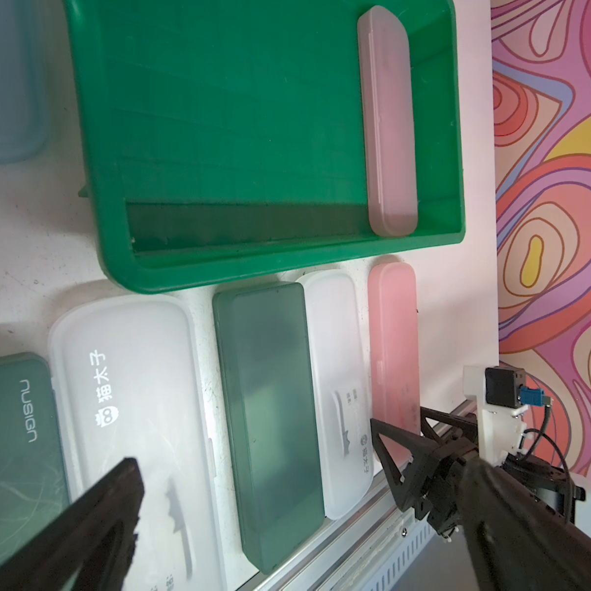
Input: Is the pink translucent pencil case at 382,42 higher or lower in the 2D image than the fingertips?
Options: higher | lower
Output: higher
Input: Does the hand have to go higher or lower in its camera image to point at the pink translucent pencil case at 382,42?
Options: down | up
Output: up
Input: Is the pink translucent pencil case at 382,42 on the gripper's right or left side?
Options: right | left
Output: right
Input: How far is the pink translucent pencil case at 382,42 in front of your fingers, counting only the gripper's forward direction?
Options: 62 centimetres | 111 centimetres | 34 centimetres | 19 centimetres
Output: 34 centimetres
